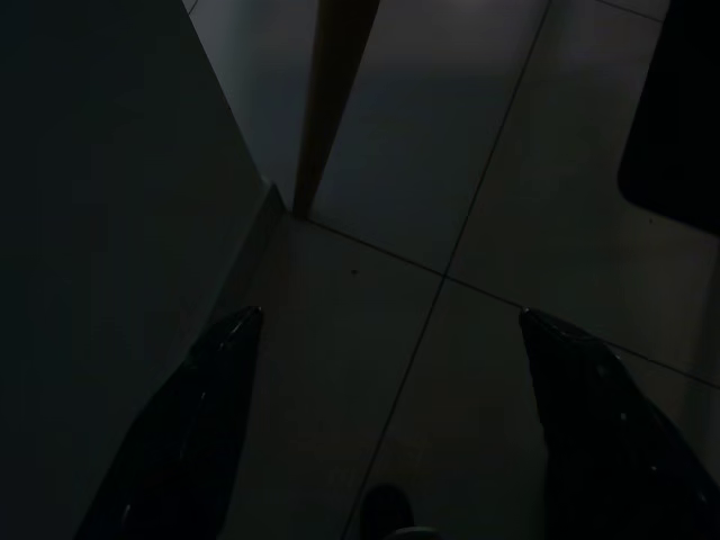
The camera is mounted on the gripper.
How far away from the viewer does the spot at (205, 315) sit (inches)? 24.2 inches
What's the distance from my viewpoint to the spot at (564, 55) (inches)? 30.9 inches
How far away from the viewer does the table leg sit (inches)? 18.0 inches
